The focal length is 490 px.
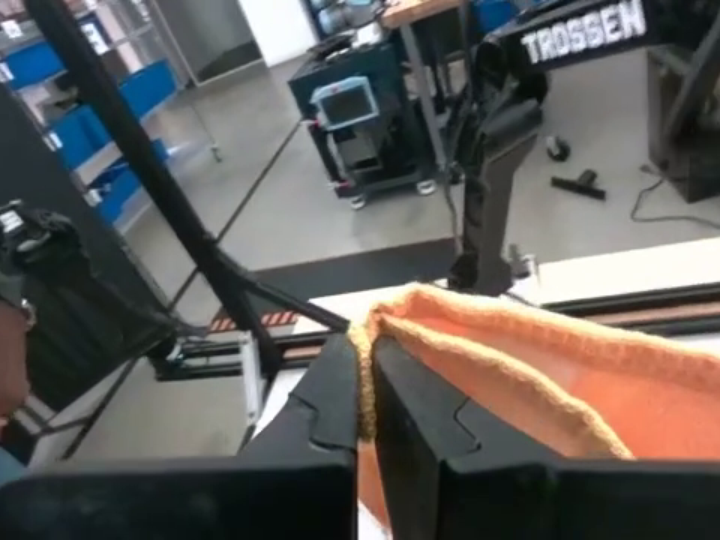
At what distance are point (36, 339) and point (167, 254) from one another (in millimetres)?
1410

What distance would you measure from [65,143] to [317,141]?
6.661 ft

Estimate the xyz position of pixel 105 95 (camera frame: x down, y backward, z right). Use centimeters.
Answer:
(-21.3, -56.6, -31.0)

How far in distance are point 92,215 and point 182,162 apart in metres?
2.983

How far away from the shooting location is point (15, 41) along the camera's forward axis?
3.098m

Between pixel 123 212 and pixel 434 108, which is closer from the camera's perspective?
pixel 434 108

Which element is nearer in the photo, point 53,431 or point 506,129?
point 506,129

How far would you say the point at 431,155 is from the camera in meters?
3.021

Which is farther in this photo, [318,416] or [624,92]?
[624,92]

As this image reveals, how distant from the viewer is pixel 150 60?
4402 millimetres

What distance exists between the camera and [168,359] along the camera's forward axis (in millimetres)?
940

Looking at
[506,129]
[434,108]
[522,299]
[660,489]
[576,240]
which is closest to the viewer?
[660,489]

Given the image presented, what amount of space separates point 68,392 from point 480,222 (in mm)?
2690

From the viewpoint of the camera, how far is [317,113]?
9.523ft

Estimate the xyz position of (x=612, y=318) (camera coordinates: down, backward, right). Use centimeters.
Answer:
(6.9, -70.7, 35.3)

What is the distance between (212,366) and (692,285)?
0.794 meters

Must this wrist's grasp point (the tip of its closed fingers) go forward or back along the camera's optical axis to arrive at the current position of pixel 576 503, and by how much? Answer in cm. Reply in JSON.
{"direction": "back", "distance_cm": 7.3}

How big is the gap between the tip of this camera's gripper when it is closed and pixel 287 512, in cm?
7.5

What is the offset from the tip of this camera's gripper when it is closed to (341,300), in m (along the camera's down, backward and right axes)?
(0.042, -0.859, -0.041)

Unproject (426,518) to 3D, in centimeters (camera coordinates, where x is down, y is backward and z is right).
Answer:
(3.4, -6.6, 0.9)

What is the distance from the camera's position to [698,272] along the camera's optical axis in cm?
73.4

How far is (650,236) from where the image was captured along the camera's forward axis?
2141 mm

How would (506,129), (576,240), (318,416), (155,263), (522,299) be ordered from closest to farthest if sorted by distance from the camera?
(318,416) < (506,129) < (522,299) < (576,240) < (155,263)

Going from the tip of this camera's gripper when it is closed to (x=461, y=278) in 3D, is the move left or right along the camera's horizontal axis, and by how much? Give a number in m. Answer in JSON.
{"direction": "right", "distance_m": 0.121}

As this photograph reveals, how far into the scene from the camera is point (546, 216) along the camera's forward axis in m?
2.490

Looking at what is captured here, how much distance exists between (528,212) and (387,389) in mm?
2636

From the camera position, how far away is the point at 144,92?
4188 mm
